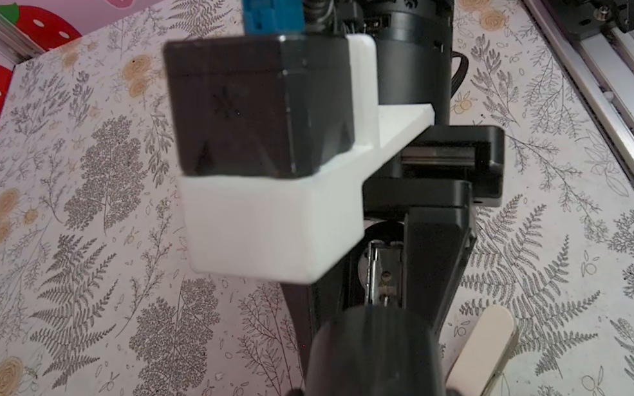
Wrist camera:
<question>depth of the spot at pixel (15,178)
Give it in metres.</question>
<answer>0.611</answer>
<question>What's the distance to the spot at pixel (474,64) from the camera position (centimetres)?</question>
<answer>40.9</answer>
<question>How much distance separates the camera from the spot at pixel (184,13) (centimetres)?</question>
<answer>63.4</answer>
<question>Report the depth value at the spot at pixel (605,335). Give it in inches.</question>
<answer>11.0</answer>
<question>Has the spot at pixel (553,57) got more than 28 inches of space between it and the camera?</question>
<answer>Nope.</answer>
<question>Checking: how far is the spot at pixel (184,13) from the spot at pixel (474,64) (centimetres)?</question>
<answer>43.0</answer>
